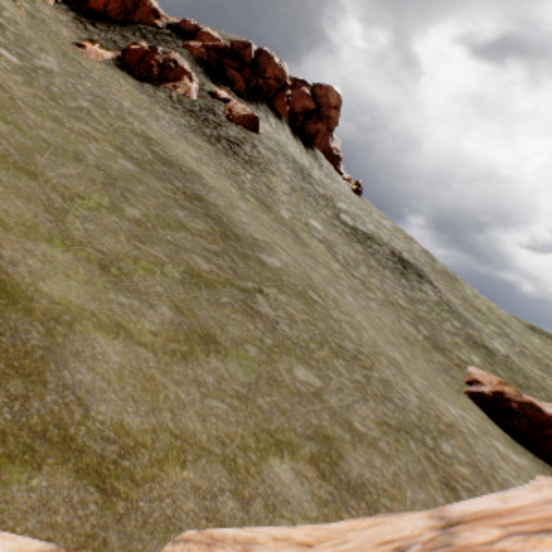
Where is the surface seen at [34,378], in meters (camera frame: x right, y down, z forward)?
(-3.98, 1.60, 9.77)

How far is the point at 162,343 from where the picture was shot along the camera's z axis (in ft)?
46.1

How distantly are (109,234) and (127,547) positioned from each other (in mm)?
10061

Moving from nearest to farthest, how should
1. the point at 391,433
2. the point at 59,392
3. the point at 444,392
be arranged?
the point at 59,392 → the point at 391,433 → the point at 444,392

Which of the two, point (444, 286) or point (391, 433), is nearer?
point (391, 433)

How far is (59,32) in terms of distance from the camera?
3883 centimetres

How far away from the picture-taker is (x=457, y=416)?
78.3 feet

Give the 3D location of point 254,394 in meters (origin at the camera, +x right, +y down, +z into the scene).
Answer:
(-0.58, 2.72, 14.93)

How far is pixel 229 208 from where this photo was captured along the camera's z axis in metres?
26.6

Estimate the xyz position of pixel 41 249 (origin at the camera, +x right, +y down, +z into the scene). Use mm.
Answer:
(-5422, -665, 13265)

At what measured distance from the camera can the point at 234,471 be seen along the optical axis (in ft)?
39.0

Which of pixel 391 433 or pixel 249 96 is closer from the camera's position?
pixel 391 433

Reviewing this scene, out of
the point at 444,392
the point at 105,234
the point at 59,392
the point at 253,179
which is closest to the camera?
the point at 59,392

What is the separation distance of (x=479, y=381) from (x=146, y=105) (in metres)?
24.9

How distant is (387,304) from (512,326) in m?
29.2

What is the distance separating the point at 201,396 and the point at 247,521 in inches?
119

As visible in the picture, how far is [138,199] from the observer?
822 inches

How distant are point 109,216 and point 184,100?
25.7 meters

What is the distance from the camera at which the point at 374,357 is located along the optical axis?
22.0 meters

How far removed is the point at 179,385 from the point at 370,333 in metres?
13.1

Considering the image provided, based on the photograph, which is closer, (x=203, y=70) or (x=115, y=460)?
(x=115, y=460)

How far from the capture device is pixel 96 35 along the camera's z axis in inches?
1782

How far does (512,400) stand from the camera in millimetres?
30304
